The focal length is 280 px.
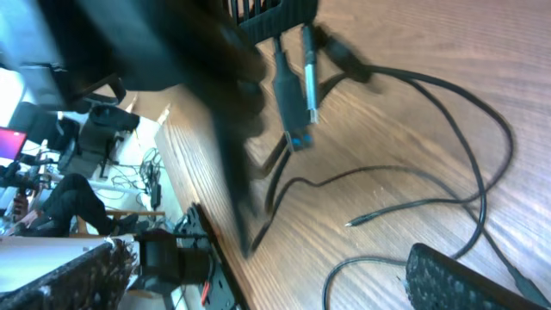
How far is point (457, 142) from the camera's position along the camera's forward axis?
32.3cm

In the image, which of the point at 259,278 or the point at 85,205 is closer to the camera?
the point at 259,278

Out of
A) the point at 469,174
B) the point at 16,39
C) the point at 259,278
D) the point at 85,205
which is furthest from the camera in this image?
the point at 85,205

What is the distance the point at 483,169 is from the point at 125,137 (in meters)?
3.935

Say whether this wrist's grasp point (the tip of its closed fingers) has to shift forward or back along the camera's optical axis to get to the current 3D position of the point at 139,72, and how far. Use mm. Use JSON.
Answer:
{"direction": "forward", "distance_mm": 20}

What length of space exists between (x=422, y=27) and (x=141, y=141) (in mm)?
3279

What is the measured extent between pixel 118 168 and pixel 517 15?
3715 millimetres

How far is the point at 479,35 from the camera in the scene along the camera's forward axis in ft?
1.119

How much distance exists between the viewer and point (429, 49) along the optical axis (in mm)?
379

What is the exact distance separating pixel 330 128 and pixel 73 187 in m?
1.846

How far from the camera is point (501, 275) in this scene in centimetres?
26.4

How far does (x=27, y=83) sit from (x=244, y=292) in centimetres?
45.1

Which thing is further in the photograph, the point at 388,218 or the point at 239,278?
the point at 239,278

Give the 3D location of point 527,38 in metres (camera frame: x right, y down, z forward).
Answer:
(0.282, -0.128, 0.308)

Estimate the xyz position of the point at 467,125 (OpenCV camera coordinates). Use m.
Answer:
(0.225, -0.033, 0.321)

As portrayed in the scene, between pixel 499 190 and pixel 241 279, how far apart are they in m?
0.391

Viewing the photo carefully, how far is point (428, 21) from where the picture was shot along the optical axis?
15.43 inches

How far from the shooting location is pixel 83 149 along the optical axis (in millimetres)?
3394

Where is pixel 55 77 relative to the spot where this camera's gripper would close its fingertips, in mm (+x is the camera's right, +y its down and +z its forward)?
(-76, -61, 3)

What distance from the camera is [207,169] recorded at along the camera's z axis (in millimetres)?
656

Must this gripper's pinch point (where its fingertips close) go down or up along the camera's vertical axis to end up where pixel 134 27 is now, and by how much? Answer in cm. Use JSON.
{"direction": "up", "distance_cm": 8.1}

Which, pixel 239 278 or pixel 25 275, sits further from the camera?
pixel 239 278

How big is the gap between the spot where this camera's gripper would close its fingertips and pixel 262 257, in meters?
0.396

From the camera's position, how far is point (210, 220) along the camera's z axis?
58.8 centimetres

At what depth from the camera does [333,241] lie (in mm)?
388

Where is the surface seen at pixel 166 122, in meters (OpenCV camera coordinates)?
(-0.339, -0.098, 0.886)

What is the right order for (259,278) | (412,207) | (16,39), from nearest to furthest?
(16,39) → (412,207) → (259,278)
